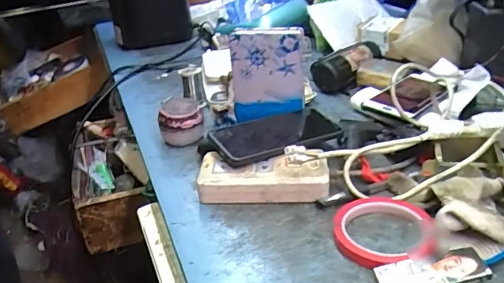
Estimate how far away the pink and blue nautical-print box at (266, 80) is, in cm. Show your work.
Opposite edges: (265, 28), (265, 116)
Actual span: about 12.1 cm
Apparent span = 116 - 28 = 88 px
Focal length: about 460 px
Distance from the camera = focal length * actual span / apparent span = 460 * 12.1 / 88 = 63.2 cm
